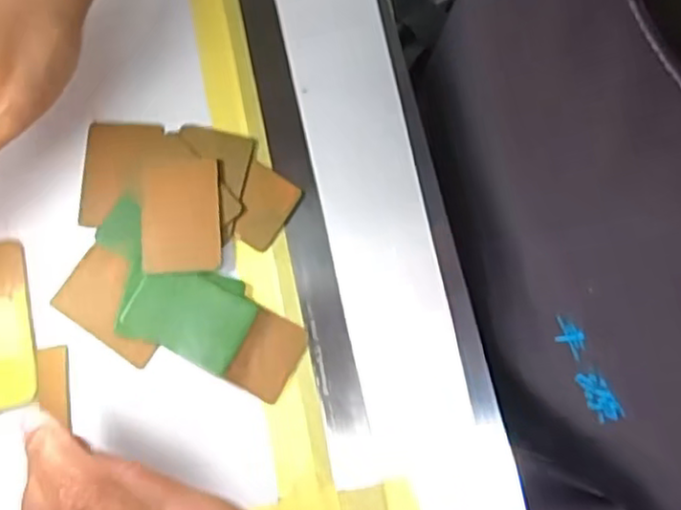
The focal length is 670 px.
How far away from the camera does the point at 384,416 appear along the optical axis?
30.8 centimetres

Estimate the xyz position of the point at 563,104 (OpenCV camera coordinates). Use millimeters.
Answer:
(74, -52, 237)

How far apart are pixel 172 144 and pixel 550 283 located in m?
0.169

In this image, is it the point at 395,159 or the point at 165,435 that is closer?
the point at 165,435

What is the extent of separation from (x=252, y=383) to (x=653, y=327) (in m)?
0.152

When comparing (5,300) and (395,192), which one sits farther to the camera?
(395,192)

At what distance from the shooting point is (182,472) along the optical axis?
27.8 cm

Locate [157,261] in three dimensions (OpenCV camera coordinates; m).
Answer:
(-0.081, 0.003, 0.290)

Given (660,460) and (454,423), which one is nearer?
(660,460)

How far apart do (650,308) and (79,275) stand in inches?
8.70

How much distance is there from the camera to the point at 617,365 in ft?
0.804

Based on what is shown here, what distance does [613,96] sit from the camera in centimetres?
22.4

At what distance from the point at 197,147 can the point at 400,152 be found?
0.095 metres

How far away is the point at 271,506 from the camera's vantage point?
285 mm

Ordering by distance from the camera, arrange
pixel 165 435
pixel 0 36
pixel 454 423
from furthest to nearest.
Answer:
1. pixel 454 423
2. pixel 165 435
3. pixel 0 36

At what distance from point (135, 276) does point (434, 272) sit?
0.136m

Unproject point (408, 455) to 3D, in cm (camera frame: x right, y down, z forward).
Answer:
(2.7, 8.4, 30.3)

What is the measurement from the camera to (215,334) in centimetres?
28.5

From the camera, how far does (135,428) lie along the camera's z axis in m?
0.280

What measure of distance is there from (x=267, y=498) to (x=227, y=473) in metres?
0.019

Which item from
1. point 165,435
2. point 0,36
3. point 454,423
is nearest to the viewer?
point 0,36

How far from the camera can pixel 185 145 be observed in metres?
0.302

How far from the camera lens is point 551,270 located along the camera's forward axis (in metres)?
0.258
